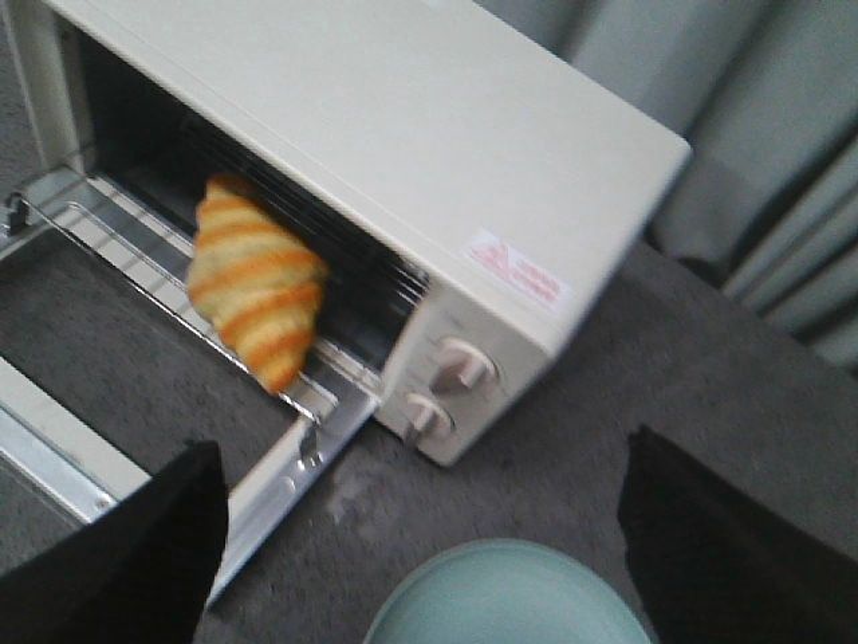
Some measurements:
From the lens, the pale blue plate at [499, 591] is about 42.9 cm away.
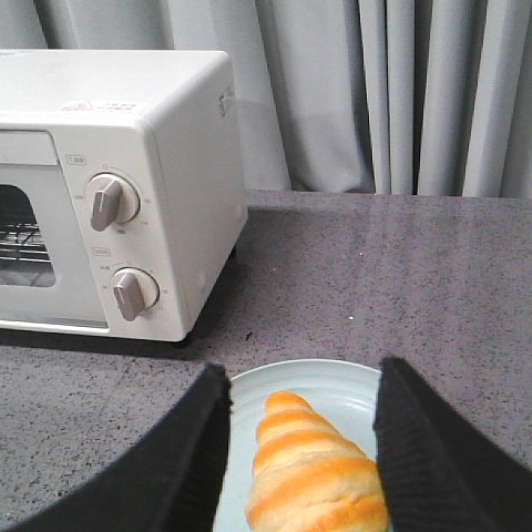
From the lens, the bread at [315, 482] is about 29.6 cm away.
